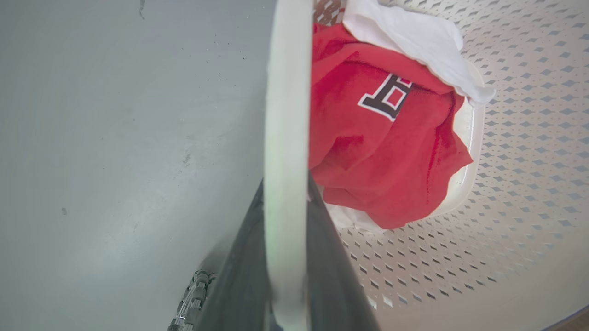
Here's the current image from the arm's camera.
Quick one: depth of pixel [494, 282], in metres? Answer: Roughly 0.225 m.
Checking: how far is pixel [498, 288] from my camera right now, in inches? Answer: It's roughly 8.7 in from the lens.
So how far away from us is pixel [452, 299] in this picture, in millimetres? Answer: I'd estimate 230 mm.
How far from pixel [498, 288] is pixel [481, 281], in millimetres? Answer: Estimated: 16 mm.
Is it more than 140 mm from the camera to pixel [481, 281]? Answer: Yes
